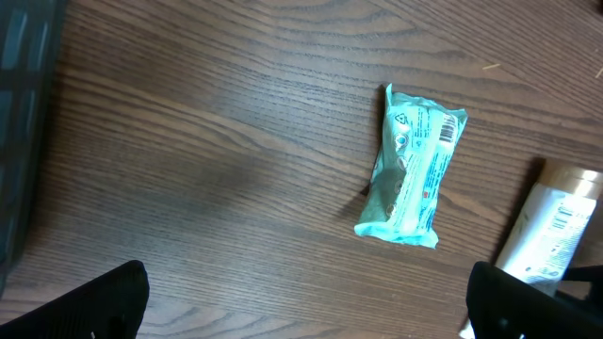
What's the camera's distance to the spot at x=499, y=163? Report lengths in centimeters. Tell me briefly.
Somewhere near 30.2 centimetres.
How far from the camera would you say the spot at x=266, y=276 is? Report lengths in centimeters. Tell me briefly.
Maybe 26.9 centimetres.
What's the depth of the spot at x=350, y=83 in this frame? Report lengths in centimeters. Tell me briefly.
I'd say 24.9 centimetres.
